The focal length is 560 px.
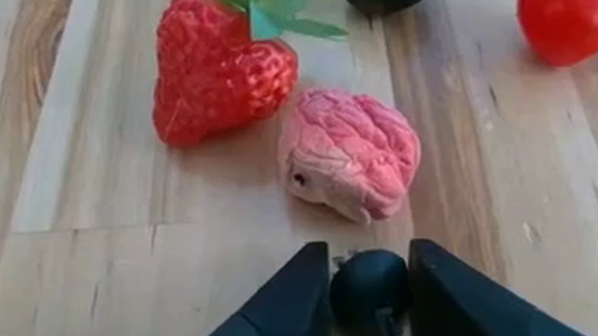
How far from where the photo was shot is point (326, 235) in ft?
0.378

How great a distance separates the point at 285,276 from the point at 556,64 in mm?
89

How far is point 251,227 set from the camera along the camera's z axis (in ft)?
0.387

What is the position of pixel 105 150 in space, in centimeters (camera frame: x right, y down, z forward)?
(-4.5, -0.4, 13.2)

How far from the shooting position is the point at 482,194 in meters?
0.118

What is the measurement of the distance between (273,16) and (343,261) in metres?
0.052

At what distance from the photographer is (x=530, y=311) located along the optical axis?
74 millimetres

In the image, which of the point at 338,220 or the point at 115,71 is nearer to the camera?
the point at 338,220

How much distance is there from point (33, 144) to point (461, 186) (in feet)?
0.327

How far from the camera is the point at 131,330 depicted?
109 mm

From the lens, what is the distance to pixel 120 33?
0.500 feet

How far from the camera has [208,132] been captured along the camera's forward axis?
124 mm

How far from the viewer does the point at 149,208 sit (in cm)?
12.2

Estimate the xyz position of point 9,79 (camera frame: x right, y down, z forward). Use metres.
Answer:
(-0.075, -0.023, 0.146)

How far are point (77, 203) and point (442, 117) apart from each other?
85mm

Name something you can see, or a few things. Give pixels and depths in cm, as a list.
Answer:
- strawberry (213, 69): 11.3 cm
- red cherry (571, 6): 12.1 cm

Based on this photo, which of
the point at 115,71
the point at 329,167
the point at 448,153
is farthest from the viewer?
the point at 115,71
